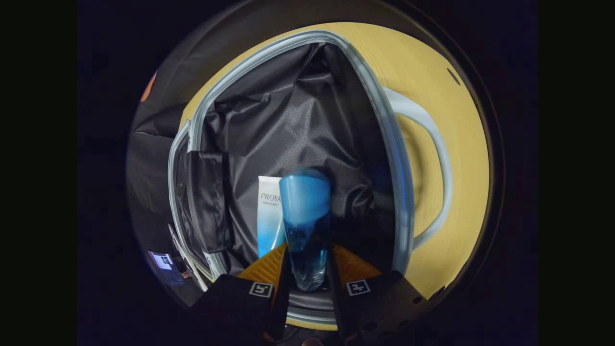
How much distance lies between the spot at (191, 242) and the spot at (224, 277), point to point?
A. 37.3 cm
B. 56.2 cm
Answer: A
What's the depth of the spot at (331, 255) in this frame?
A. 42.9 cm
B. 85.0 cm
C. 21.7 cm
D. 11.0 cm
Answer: D
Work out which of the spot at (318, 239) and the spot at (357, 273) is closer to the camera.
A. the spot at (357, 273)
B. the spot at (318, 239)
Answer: A
